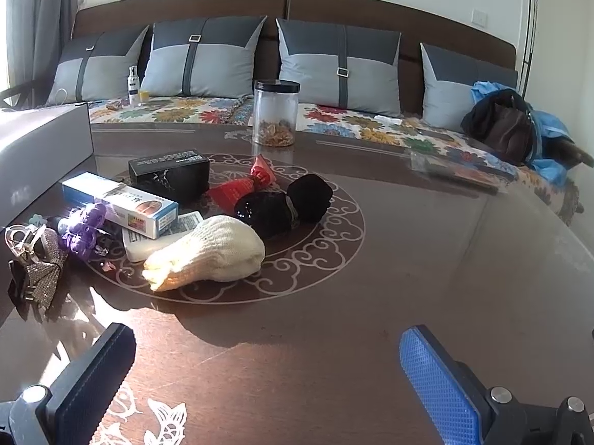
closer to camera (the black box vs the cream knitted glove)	The cream knitted glove.
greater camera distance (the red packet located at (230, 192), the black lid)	The black lid.
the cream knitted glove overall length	3.9 inches.
